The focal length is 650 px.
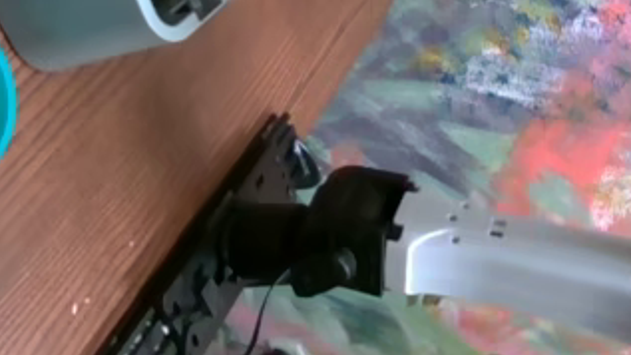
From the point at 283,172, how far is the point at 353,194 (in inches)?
6.47

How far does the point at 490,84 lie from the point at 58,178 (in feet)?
2.29

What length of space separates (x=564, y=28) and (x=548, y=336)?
615mm

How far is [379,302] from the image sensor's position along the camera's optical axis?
1371 millimetres

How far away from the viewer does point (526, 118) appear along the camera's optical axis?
95.4cm

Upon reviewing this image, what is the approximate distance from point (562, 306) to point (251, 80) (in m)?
0.33

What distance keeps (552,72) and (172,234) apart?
0.62 m

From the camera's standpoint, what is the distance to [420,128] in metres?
1.03

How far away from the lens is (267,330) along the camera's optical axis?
1.60 m

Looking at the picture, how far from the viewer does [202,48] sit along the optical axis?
0.53m

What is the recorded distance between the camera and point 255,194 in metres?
0.55

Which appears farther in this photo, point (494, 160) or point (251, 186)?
point (494, 160)

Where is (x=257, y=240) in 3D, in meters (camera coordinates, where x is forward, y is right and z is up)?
(0.475, -0.043, -0.046)

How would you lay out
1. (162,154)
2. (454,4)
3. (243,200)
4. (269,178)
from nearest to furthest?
(162,154) < (243,200) < (269,178) < (454,4)

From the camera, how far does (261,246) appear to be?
0.47 metres

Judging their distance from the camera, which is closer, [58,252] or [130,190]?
[58,252]

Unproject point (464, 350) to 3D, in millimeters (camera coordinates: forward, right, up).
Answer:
(1335, 300, -347)

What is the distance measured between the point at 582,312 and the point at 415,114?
2.157 ft

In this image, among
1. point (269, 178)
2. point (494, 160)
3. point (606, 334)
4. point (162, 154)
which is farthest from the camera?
point (494, 160)

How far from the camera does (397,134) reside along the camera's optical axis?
3.480ft

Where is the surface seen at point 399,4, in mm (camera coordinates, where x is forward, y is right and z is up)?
(940, 120, 250)

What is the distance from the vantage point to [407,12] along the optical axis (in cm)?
93.8
